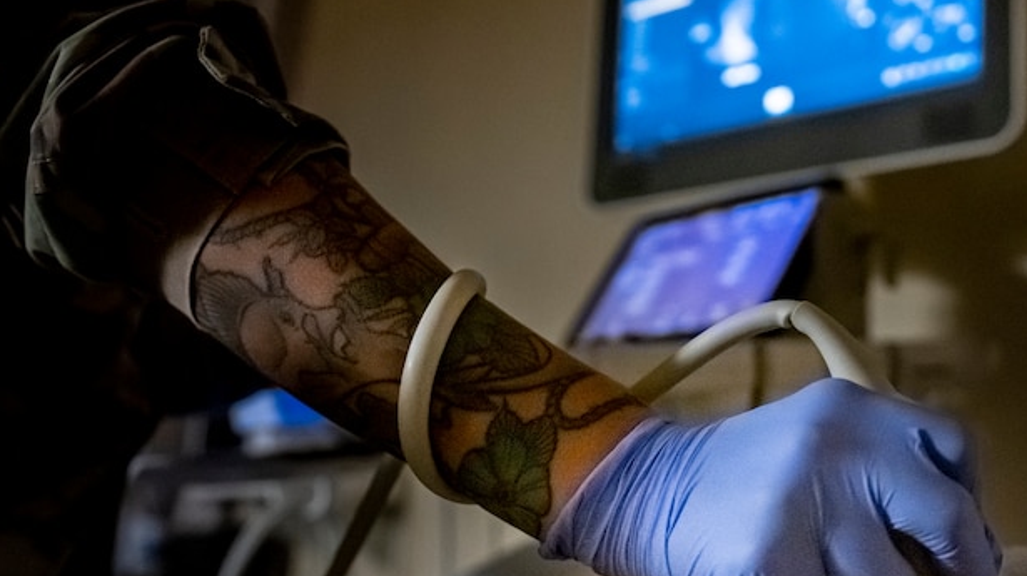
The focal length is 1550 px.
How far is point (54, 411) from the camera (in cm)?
91.0
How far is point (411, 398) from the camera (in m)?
0.664
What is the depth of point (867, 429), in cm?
64.1
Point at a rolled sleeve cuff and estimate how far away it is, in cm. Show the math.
Pixel: (157, 162)
Edges: (29, 242), (269, 94)
Size in the image = √((269 - 29)² + (242 - 94)²) = 282 px
True size ≈ 12.5 cm
Distance = focal length · true size / size in the image = 1550 · 12.5 / 282 = 68.7 cm
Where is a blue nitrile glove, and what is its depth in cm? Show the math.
Pixel: (795, 516)
Edges: (566, 505), (991, 533)
Size in the image = √((991 - 566)² + (533 - 505)²) = 426 px
True size ≈ 17.4 cm
Distance = focal length · true size / size in the image = 1550 · 17.4 / 426 = 63.3 cm
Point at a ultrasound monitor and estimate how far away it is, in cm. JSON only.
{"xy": [817, 10], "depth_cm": 127.5}
